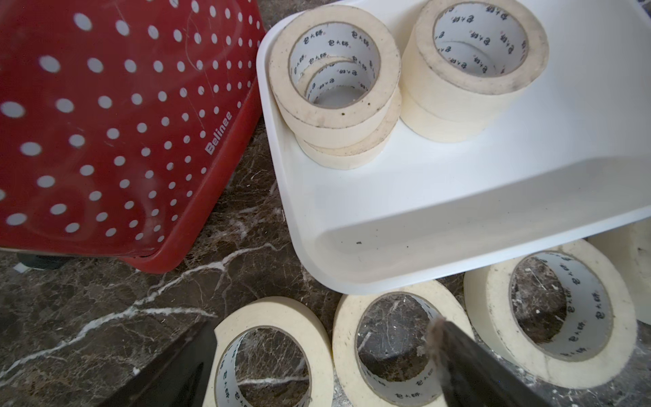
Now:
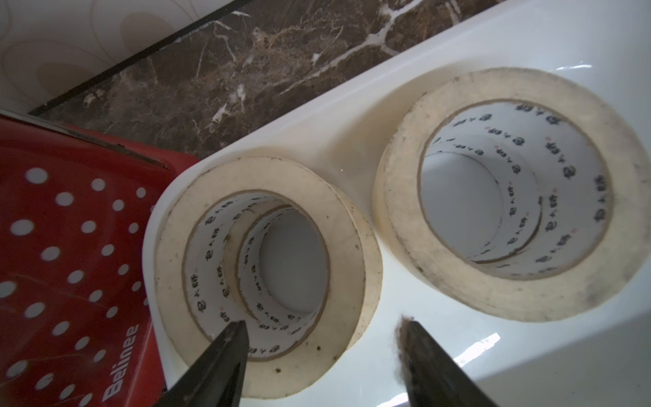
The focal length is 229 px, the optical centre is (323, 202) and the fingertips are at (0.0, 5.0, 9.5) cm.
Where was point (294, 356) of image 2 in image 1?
[353, 107]
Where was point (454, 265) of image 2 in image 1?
[448, 67]
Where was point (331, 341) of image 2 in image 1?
[376, 101]
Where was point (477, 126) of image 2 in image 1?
[465, 27]
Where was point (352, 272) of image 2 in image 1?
[392, 67]
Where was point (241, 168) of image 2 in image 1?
[333, 9]
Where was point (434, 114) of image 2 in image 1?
[444, 2]
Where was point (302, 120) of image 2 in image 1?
out of view
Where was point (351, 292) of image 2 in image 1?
[391, 77]
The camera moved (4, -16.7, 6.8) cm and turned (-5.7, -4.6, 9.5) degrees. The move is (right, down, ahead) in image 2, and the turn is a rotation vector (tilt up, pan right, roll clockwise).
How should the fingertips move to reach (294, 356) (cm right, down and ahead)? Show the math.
Same point in image 1: (353, 107)
Lens distortion: small
Without the rotation = (353, 107) rotated by (5.7, 4.6, -9.5) degrees = (355, 72)
Parallax in y = 72 - 356 = -284 px
Pixels from centre = 72 - 202 = -130 px
Depth = (focal length × move down - pixels from centre × move ahead) / parallax = (229 × (-16.7) - (-130) × 6.8) / (-284) = (-3824.3 - (-884)) / (-284) = -2940.3 / (-284) = 10.4 cm
Right of the camera ≈ -1.3 cm
Down from the camera ≈ 6.6 cm
Offset = (right, down, depth) - fingertips = (-1.3, 6.6, 10.4) - (0.0, 5.0, 9.5) = (-1.3, 1.6, 0.9) cm
If I closed now, would that point be between the fingertips? maybe
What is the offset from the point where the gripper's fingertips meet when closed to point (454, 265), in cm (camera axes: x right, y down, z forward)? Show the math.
Same point in image 1: (448, 67)
Lens distortion: small
Without the rotation = (448, 67) rotated by (5.7, 4.6, -9.5) degrees = (454, 3)
Parallax in y = 3 - 265 = -262 px
Pixels from centre = 3 - 202 = -199 px
Depth = (focal length × move down - pixels from centre × move ahead) / parallax = (229 × (-16.7) - (-199) × 6.8) / (-262) = (-3824.3 - (-1353.2)) / (-262) = -2471.1 / (-262) = 9.4 cm
Right of the camera ≈ 5.4 cm
Down from the camera ≈ 2.4 cm
Offset = (right, down, depth) - fingertips = (5.4, 2.4, 9.4) - (0.0, 5.0, 9.5) = (5.4, -2.6, -0.1) cm
If I closed now, would that point be between the fingertips? no
